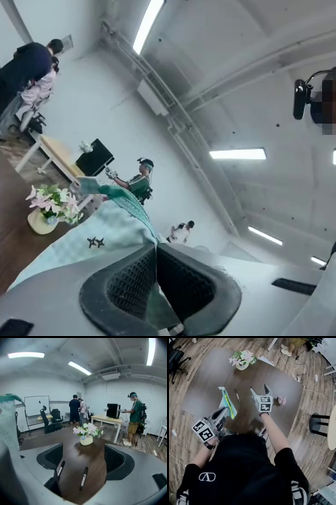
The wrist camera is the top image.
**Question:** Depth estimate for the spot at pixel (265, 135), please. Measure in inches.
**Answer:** about 96.7 inches

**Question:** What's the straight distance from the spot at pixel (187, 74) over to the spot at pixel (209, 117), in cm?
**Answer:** about 117.8 centimetres

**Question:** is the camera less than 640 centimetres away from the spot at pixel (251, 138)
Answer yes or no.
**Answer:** yes

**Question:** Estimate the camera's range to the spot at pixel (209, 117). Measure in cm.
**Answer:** about 326.6 centimetres

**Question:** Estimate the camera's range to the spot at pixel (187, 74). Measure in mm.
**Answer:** about 2604 millimetres

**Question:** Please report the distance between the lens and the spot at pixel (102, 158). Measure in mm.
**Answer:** about 1757 millimetres

